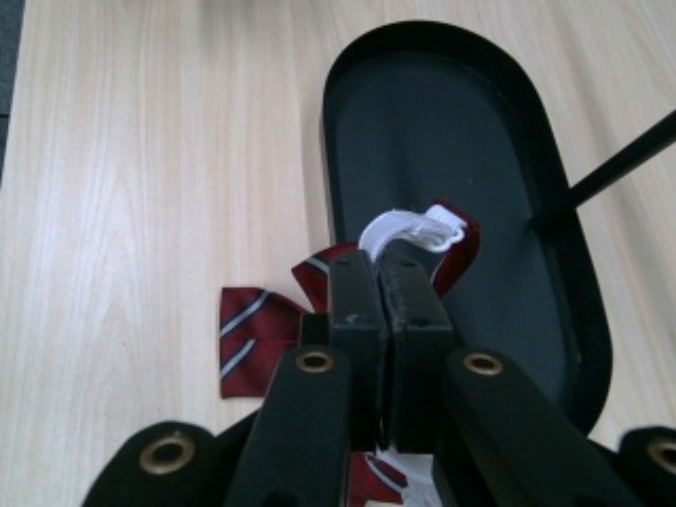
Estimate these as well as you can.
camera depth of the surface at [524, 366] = 28.5 cm
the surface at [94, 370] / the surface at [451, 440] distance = 23.7 cm
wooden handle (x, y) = not in frame
